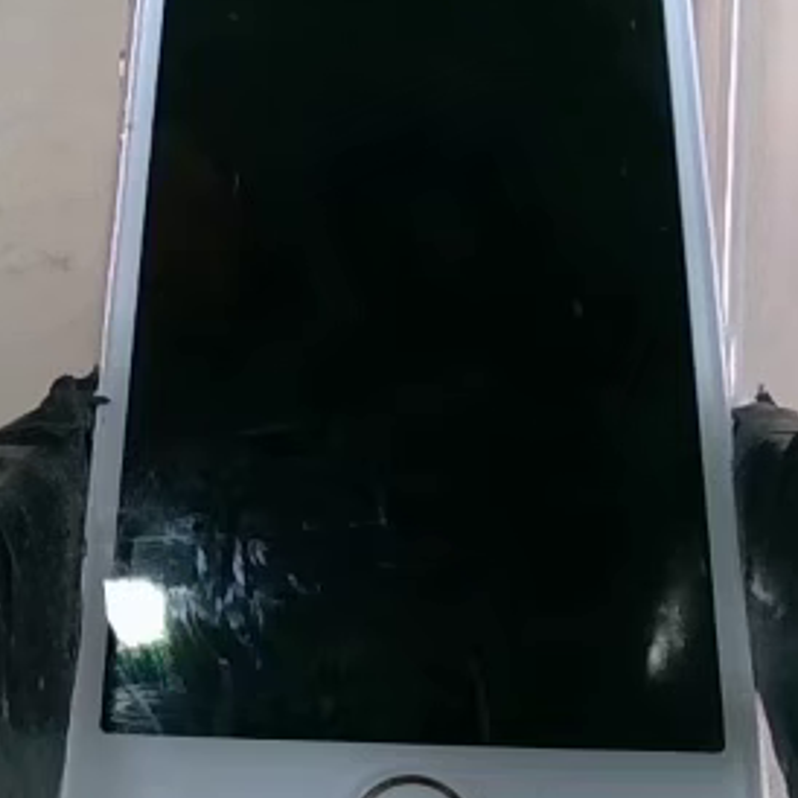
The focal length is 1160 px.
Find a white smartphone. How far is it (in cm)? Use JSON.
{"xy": [406, 292], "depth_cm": 10.2}
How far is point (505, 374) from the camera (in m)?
0.099
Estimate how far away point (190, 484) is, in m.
0.097
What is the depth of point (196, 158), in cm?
10.7
